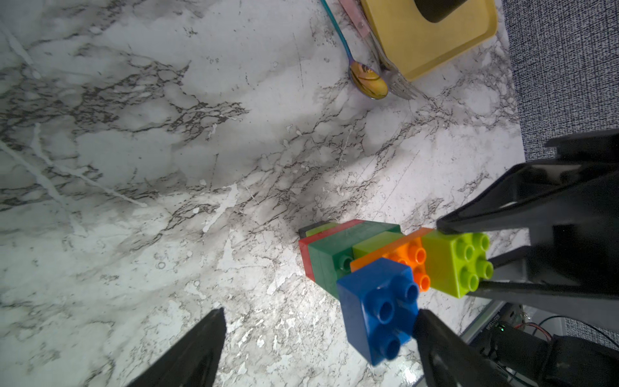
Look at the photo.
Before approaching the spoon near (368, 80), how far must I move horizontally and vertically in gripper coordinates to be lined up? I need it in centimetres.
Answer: In gripper coordinates, pointing the fingers straight at the spoon near (368, 80) calls for a shift of 6.0 centimetres to the right and 8.8 centimetres up.
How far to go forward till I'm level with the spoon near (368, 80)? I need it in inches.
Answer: Approximately 8.5 inches.
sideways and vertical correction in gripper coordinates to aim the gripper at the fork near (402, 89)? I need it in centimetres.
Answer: The in-plane displacement from the gripper axis to the fork near (402, 89) amounts to 11.3 centimetres to the right and 7.8 centimetres up.
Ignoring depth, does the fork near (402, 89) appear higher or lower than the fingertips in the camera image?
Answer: The fork near (402, 89) is higher in the camera image.
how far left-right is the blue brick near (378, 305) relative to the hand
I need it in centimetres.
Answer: For the blue brick near (378, 305): 2.3 centimetres to the right.
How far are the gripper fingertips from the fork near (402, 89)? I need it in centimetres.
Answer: Distance is 28.7 centimetres.
